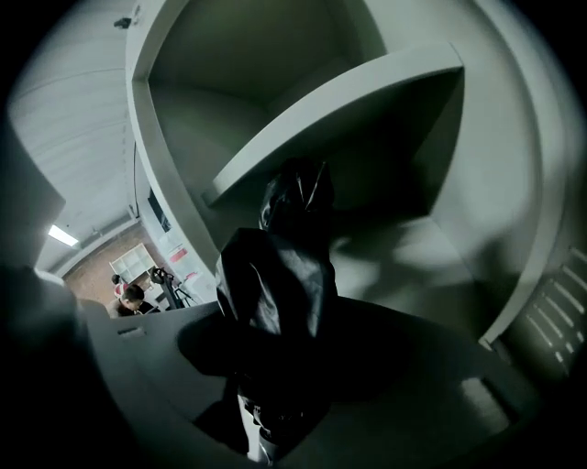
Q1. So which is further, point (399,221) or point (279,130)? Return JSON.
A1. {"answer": "point (399,221)"}

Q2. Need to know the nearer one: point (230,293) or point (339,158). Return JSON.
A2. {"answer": "point (230,293)"}

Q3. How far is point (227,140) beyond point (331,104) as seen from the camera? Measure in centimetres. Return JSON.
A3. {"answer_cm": 14.7}

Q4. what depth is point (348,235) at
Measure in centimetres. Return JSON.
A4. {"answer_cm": 30.6}

